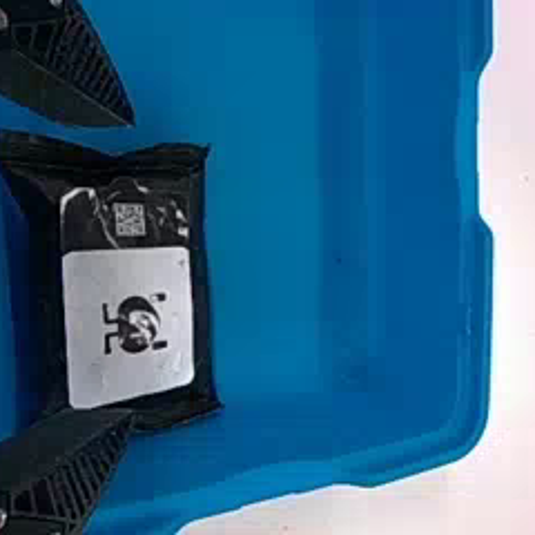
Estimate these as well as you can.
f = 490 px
I'm curious how wide the white label near (x=125, y=286) is. [centimetres] -> Roughly 5.4 cm.
how far is it the white label near (x=125, y=286) to the black packet near (x=103, y=203)
[centimetres] -> It comes to 3.6 cm.
